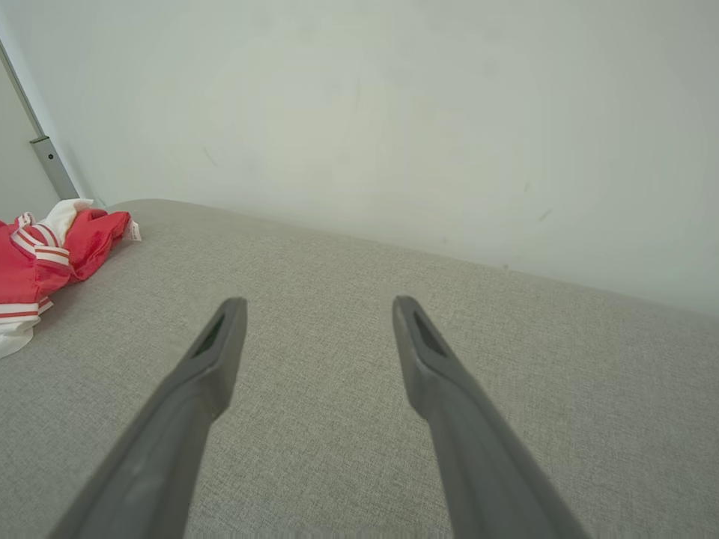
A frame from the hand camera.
1. Estimate, in the real 3D scene, the distance from pixel 55,158 to pixel 639,220.
45.1in
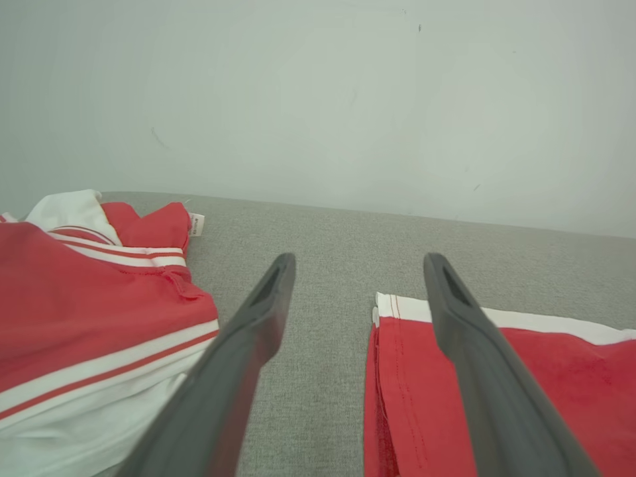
2. Estimate, in the real 3D scene, the distance from pixel 134,66 to pixel 41,79.
5.7in
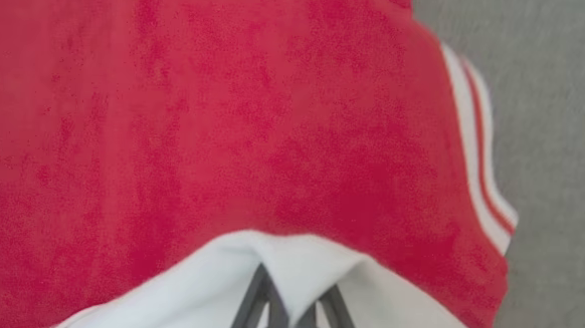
3. Estimate, in the real 3D scene, the distance from pixel 442,105 to pixel 195,107.
4.3in
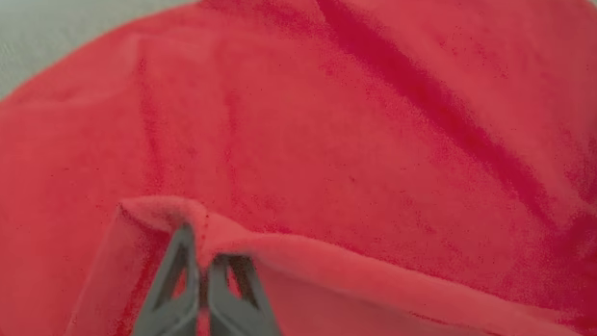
4. Estimate, in the real 3D scene, the distance from pixel 454,156 to pixel 445,183.
0.8in
